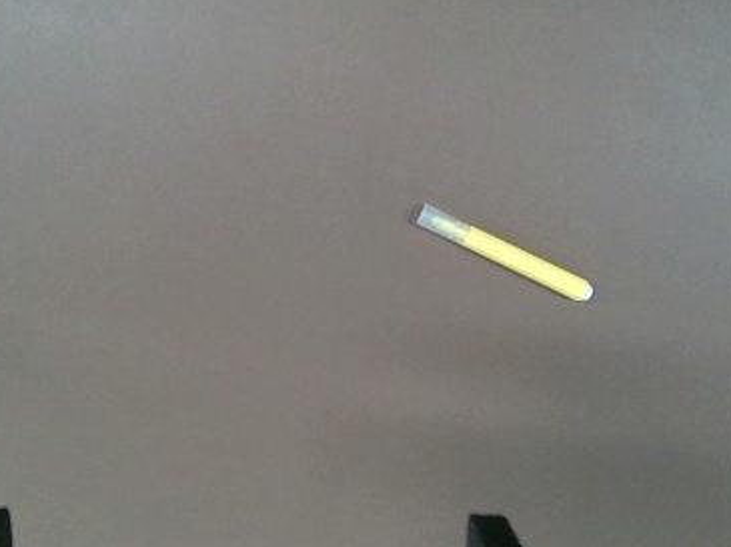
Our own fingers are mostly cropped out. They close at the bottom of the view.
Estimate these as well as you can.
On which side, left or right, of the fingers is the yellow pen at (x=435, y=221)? right
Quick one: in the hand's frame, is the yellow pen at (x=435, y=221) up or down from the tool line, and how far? up 0.035 metres
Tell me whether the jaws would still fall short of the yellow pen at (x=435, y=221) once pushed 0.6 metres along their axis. no
